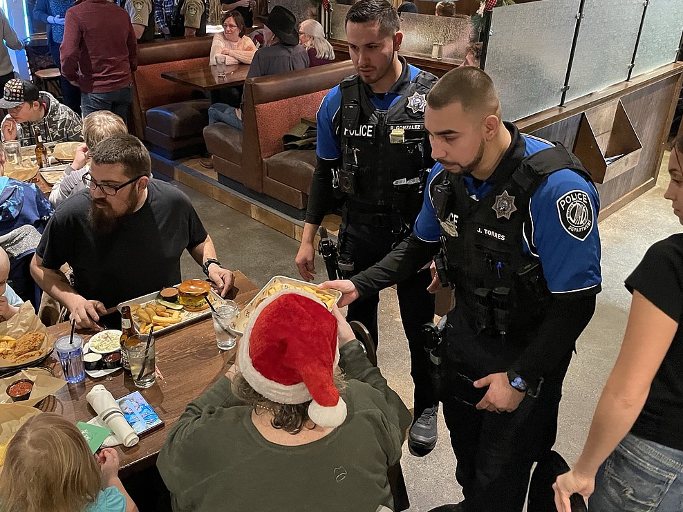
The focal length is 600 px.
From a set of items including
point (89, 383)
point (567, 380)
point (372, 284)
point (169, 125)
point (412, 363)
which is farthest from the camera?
point (169, 125)

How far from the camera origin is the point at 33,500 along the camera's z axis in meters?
1.30

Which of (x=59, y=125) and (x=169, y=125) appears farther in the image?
(x=169, y=125)

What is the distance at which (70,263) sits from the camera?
2362 millimetres

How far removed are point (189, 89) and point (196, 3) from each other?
1.34 metres

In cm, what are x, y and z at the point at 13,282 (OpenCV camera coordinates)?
(-148, 12, 269)

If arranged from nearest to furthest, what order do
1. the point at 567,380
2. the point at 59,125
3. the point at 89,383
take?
1. the point at 89,383
2. the point at 567,380
3. the point at 59,125

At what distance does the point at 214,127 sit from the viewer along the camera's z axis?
202 inches

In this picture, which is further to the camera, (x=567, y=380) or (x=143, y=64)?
(x=143, y=64)

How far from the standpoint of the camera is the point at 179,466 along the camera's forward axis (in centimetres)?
132

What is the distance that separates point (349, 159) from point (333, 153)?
13 cm

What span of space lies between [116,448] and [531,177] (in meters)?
1.36

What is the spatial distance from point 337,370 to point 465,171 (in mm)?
740

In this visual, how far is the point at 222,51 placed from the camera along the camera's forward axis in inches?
232

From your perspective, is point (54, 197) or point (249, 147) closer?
point (54, 197)

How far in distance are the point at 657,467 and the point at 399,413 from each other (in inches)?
24.5

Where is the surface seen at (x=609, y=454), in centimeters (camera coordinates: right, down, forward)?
(64, 47, 146)

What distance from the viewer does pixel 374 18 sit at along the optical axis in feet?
7.69

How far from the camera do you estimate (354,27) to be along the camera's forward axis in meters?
2.37

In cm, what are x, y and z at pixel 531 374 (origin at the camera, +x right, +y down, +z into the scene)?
(55, 34, 177)

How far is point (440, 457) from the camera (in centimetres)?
268

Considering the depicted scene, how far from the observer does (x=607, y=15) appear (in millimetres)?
4143

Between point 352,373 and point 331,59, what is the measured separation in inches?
169
